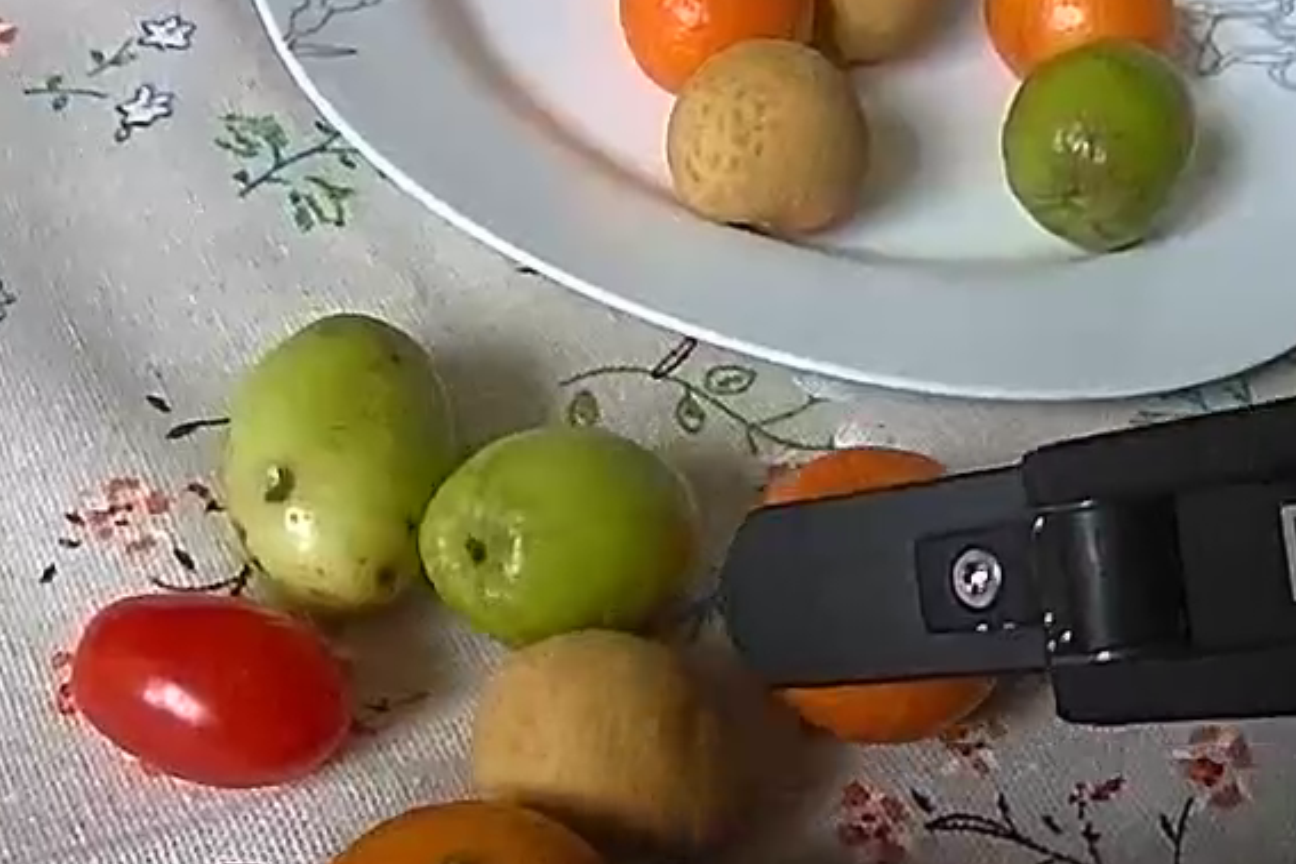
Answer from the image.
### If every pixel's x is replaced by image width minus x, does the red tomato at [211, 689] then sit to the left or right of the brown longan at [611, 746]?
right

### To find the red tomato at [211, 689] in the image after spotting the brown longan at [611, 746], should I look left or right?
left

